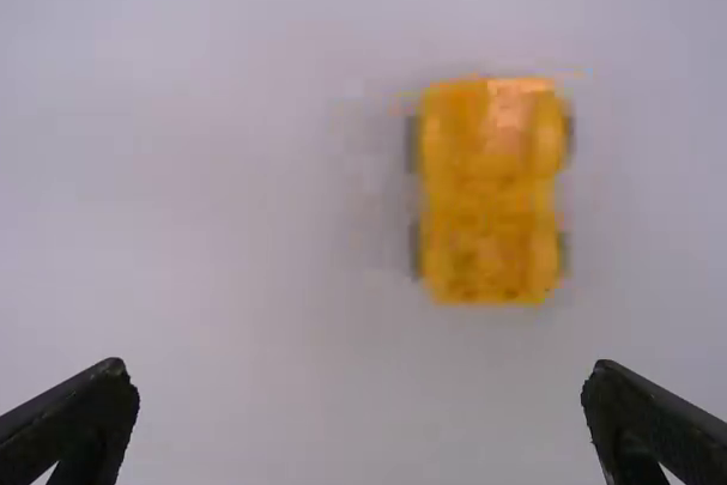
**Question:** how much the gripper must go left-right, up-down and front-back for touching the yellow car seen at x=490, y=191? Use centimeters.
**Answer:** 5.2 cm to the right / 0.2 cm up / 9.6 cm forward

